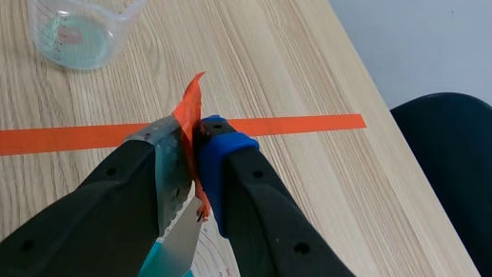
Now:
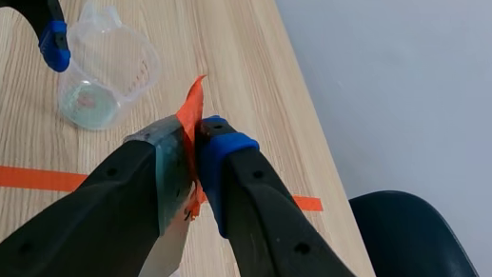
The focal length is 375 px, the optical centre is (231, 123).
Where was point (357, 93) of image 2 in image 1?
out of view
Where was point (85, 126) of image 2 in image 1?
[74, 66]
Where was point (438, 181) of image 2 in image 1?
[464, 79]
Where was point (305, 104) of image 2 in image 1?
[325, 9]
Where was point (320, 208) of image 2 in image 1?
[362, 125]
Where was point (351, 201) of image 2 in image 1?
[394, 111]
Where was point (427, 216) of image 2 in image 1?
[482, 116]
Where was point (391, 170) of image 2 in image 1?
[413, 76]
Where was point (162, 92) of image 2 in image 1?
[160, 15]
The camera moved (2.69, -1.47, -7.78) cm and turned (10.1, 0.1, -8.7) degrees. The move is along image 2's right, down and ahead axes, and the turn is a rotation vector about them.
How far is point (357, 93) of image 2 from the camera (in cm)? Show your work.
In image 1: out of view, so can't triangulate
Estimated depth ≈ 103.7 cm
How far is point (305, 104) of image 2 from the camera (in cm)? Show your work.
In image 1: (325, 9)
Lens distortion: small
With the camera's turn undone = (325, 9) rotated by (-10.1, -0.1, 8.7) degrees = (332, 93)
Shift in x = 332 - 305 = 27 px
Pixels from centre = 332 - 231 = 101 px
Depth = (focal length * move right - pixels from centre * move ahead) / shift = (375 * 2.69 - 101 * (-7.78)) / 27 = (1008.75 - (-785.78)) / 27 = 1794.53 / 27 = 66.5 cm
